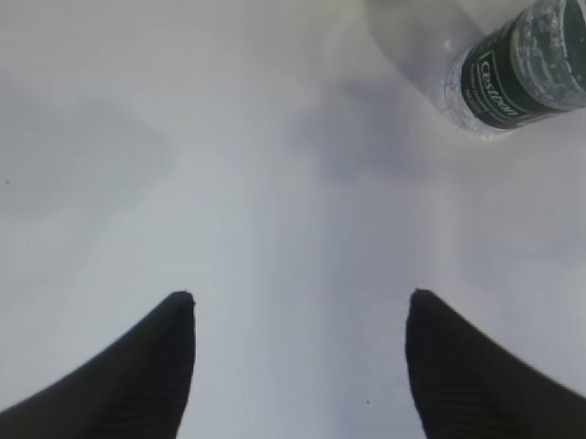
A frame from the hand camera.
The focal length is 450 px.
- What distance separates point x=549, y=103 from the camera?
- 218mm
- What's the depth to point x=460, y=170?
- 296mm
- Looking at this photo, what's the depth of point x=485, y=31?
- 300mm
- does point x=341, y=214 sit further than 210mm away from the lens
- yes
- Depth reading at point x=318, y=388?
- 283mm
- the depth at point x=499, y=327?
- 297mm
